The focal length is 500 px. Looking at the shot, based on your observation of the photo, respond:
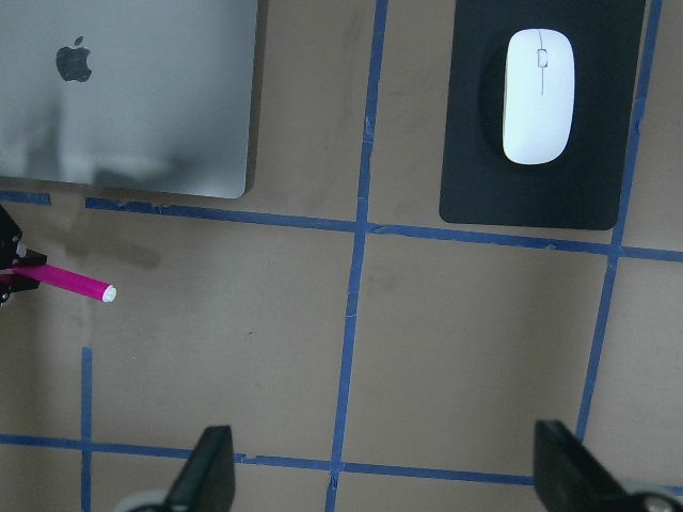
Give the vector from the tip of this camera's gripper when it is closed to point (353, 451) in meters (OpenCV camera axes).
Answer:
(-0.002, 0.137, 0.333)

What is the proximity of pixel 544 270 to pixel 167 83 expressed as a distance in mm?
380

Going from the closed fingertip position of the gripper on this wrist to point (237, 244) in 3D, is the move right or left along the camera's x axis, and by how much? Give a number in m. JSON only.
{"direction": "left", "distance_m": 0.110}

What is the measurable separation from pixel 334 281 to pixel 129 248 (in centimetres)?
19.1

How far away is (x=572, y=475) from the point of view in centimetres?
12.0

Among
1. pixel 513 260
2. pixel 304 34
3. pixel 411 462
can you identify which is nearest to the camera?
pixel 304 34

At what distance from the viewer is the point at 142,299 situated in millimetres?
465

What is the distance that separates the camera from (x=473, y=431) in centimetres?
49.1

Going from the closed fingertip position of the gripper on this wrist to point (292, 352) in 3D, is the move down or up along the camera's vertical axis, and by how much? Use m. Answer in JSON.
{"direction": "down", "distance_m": 0.035}

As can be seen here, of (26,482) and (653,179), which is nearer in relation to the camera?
(653,179)

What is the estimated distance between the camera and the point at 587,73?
43.8cm

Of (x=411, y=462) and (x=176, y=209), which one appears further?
(x=411, y=462)

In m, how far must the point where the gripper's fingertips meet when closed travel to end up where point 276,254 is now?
0.315

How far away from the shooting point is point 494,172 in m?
0.450

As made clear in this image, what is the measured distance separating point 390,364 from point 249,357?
0.444ft

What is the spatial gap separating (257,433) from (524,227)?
0.323m

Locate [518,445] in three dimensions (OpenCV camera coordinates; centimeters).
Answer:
(17.4, 18.9, 49.4)

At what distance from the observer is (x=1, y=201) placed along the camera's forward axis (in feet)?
1.474

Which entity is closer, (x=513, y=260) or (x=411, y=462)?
(x=513, y=260)

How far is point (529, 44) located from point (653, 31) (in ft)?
0.392

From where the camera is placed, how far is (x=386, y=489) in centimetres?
50.0

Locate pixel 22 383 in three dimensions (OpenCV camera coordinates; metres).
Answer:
(-0.310, 0.123, 0.477)

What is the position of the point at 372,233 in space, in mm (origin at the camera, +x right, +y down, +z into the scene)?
(27, -21, 458)

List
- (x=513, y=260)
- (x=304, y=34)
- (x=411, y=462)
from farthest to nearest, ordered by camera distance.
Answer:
(x=411, y=462) > (x=513, y=260) > (x=304, y=34)

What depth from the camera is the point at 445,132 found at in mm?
445

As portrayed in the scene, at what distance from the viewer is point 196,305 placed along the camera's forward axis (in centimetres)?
46.7

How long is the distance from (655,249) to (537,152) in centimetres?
15.4
